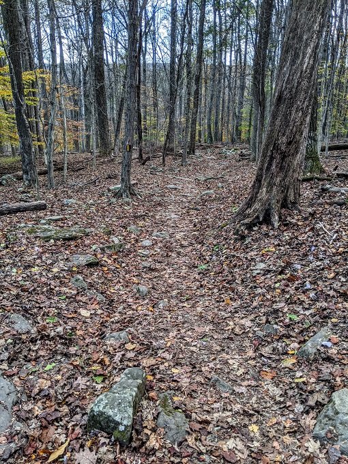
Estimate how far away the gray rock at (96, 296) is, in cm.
468.8
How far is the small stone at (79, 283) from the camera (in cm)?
480.5
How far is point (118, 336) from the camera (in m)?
3.746
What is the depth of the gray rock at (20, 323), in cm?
354.3
